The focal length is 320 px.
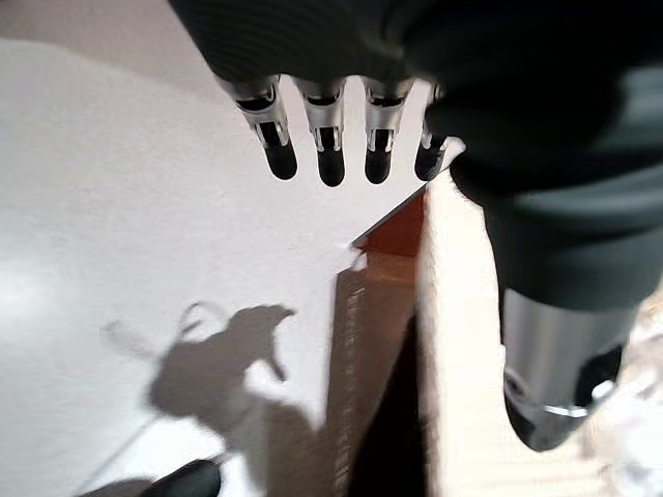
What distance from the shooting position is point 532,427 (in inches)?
3.81

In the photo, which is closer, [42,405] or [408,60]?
[408,60]

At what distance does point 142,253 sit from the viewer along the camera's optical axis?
51.1 centimetres

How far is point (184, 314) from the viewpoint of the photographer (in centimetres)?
49.6

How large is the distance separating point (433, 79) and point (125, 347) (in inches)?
20.88

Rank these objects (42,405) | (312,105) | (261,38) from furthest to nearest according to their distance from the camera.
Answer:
(42,405)
(312,105)
(261,38)

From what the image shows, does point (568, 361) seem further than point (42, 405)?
No

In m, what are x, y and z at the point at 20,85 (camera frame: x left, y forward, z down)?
(0.567, 0.568, -0.324)

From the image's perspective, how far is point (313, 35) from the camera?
77mm

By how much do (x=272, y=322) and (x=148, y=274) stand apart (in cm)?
20.3

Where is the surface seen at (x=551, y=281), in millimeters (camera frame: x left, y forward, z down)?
(-44, 68, 3)

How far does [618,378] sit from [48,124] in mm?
785

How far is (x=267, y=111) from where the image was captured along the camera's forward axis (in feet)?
0.45

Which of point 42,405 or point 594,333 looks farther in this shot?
point 42,405

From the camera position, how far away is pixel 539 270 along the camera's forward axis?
2.69 inches

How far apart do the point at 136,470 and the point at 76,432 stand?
0.09 metres

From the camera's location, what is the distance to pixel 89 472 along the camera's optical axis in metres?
0.40

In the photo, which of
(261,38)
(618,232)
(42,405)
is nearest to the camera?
(618,232)

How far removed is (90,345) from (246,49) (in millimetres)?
512

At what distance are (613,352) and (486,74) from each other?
0.07m

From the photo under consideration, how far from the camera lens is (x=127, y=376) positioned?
0.45 metres

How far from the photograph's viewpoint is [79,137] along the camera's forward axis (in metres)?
0.56

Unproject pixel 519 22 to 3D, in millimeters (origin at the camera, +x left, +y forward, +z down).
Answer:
(-27, 48, -36)
